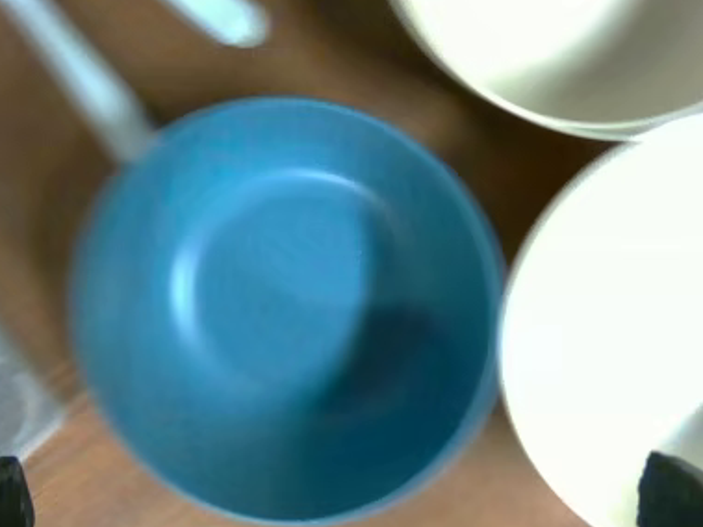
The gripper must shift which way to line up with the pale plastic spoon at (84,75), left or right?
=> Left!
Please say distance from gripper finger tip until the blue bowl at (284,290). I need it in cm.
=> The blue bowl is 20.3 centimeters away.
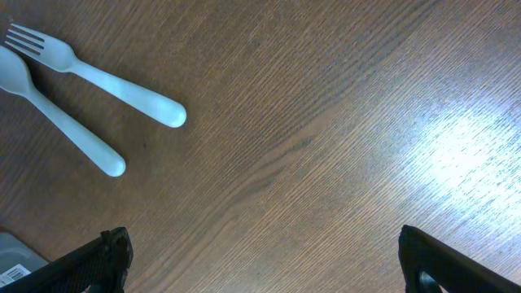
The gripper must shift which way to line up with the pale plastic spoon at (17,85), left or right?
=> Left!
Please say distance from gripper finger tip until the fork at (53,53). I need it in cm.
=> The fork at (53,53) is 24.5 centimeters away.
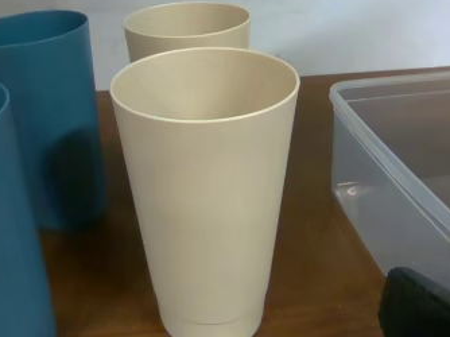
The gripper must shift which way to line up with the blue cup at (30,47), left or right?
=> Left!
